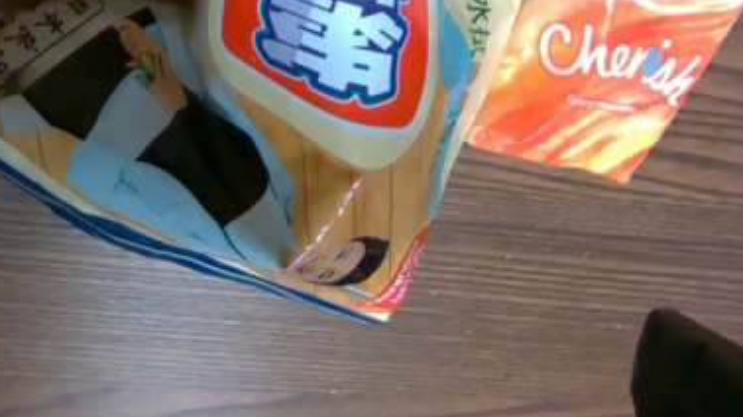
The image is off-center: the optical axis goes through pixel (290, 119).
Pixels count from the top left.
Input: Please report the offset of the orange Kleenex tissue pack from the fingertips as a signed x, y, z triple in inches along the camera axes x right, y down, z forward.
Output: (3.0, -2.2, 1.8)
